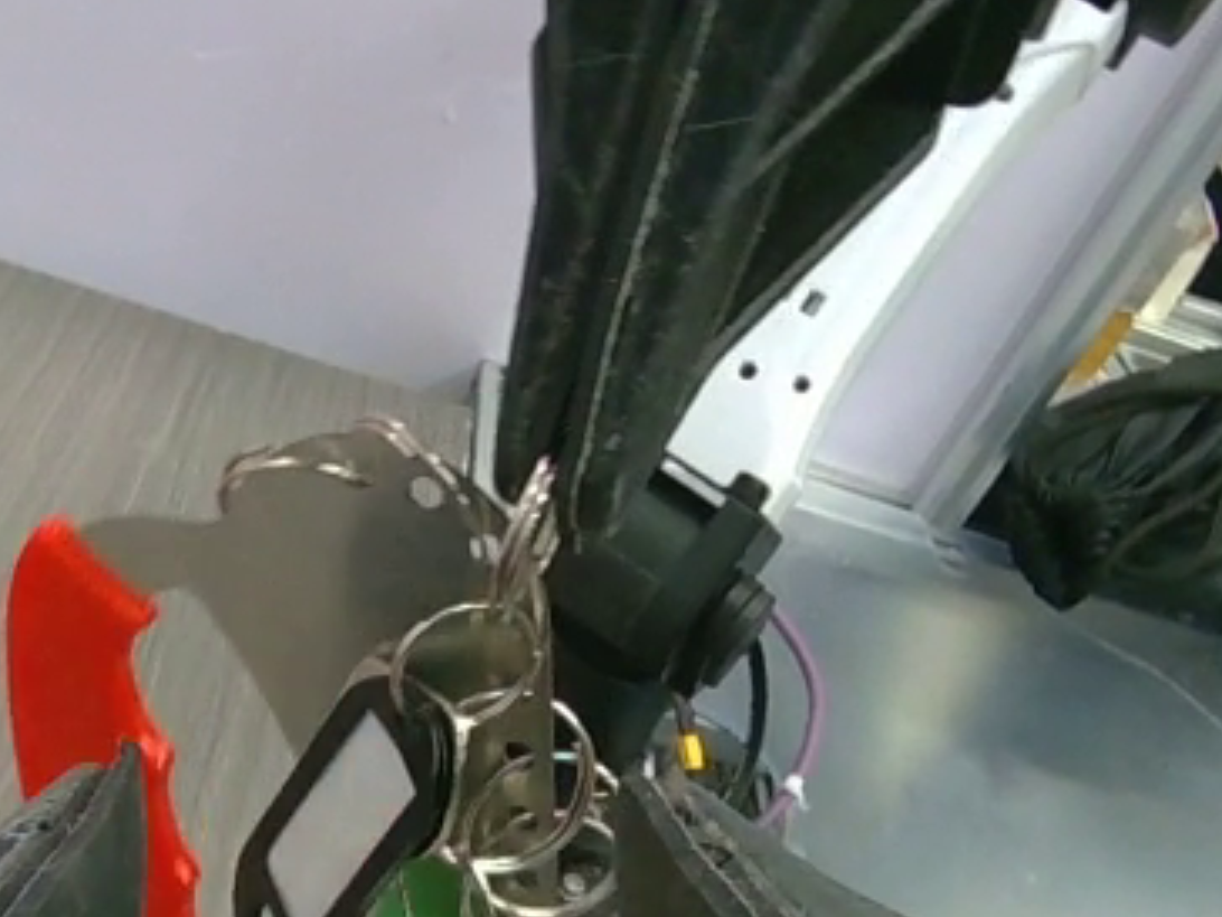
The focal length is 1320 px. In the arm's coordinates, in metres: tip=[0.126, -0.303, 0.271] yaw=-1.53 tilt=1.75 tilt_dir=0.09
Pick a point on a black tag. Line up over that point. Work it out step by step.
Black tag: pixel (340, 804)
Spot straight below the gripper: (378, 831)
Offset right in the image ≈ -0.004 m
Offset up in the image ≈ 0.005 m
Image right, in the arm's axes = (cos(yaw), sin(yaw)) = (cos(-1.53), sin(-1.53)) = (0.041, -0.999)
Image up, in the arm's axes = (-sin(yaw), cos(yaw)) = (0.999, 0.041)
Move = offset right · image right + offset up · image up = -0.004 · (0.041, -0.999) + 0.005 · (0.999, 0.041) = (0.005, 0.004) m
Target = tip + move = (0.126, -0.303) + (0.005, 0.004) = (0.131, -0.299) m
Length of the move = √(0.005² + 0.004²) = 0.006 m
Lined up before the move (within 0.02 m)? 0.006 < 0.02, so yes
